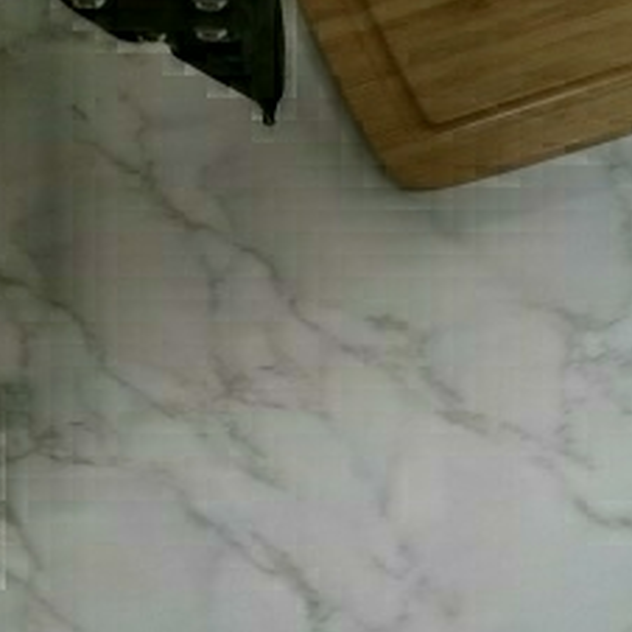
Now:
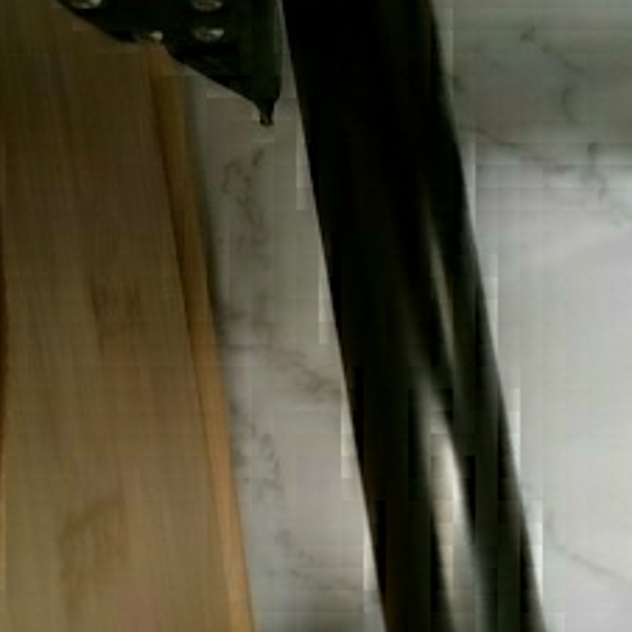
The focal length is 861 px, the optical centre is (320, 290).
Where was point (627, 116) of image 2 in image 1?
[171, 148]
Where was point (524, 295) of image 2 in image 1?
[105, 237]
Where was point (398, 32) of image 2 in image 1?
out of view
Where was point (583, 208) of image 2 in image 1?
[142, 194]
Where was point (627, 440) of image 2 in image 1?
[147, 320]
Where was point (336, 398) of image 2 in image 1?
out of view
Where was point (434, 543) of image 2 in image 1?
out of view
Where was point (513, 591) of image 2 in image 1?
out of view
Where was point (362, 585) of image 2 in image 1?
out of view
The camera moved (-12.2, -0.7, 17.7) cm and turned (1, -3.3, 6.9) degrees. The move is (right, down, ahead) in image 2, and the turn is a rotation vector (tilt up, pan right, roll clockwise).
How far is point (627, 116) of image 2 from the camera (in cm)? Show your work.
In image 1: (171, 148)
Lens distortion: small
Without the rotation = (171, 148) rotated by (-1, 3.3, -6.9) degrees = (207, 180)
Disparity in x = 207 - 627 = -420 px
Pixels from centre = 207 - 320 = -113 px
Depth = (focal length * move right - pixels from centre * move ahead) / disparity = (861 * (-12.2) - (-113) * 17.7) / (-420) = (-10504.2 - (-2000.1)) / (-420) = -8504.1 / (-420) = 20.2 cm
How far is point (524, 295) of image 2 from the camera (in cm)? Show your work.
In image 1: (105, 237)
Lens distortion: small
Without the rotation = (105, 237) rotated by (-1, 3.3, -6.9) degrees = (153, 276)
Disparity in x = 153 - 524 = -371 px
Pixels from centre = 153 - 320 = -167 px
Depth = (focal length * move right - pixels from centre * move ahead) / disparity = (861 * (-12.2) - (-167) * 17.7) / (-371) = (-10504.2 - (-2955.9)) / (-371) = -7548.3 / (-371) = 20.3 cm
